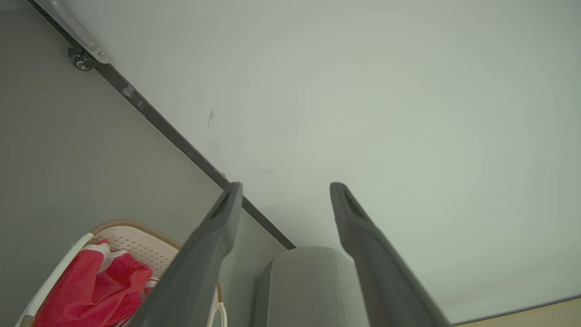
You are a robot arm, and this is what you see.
In this image, the depth of the surface at x=347, y=40 is roughly 58.2 centimetres.
Measured point to point, the surface at x=125, y=309 and the surface at x=245, y=293 are 48.7 centimetres apart.
The distance between the lens and the surface at x=328, y=265 is 65.4 centimetres.
The surface at x=245, y=293 appears at a camera distance of 74.7 centimetres.
From where the picture was taken, the surface at x=522, y=111 is about 65.7 centimetres away.
The z-distance from the camera to the surface at x=125, y=309 is 32.6 centimetres.
